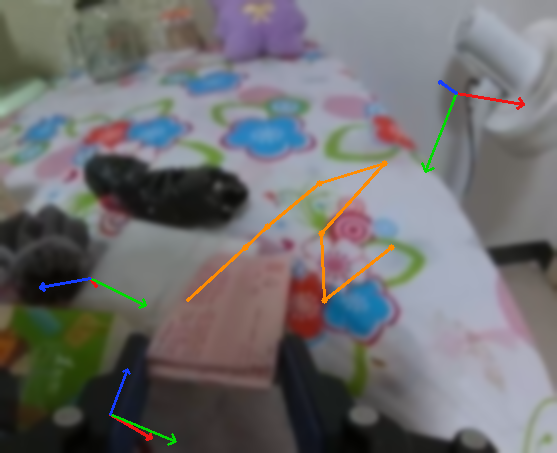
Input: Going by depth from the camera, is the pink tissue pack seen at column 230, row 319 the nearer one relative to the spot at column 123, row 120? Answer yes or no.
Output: Yes.
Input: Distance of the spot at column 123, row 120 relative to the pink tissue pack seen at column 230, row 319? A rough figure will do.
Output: 34 centimeters.
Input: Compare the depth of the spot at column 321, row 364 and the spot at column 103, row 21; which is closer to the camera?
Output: The spot at column 321, row 364.
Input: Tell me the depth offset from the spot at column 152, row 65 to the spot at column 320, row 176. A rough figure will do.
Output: -28 centimeters.
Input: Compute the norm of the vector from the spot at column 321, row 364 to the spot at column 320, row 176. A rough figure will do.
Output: 15 centimeters.
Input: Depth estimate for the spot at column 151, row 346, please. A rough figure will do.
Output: 11 centimeters.
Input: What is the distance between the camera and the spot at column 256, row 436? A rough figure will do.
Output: 14 centimeters.
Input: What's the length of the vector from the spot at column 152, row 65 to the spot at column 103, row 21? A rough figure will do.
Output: 12 centimeters.
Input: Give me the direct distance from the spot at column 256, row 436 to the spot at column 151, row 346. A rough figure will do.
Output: 6 centimeters.
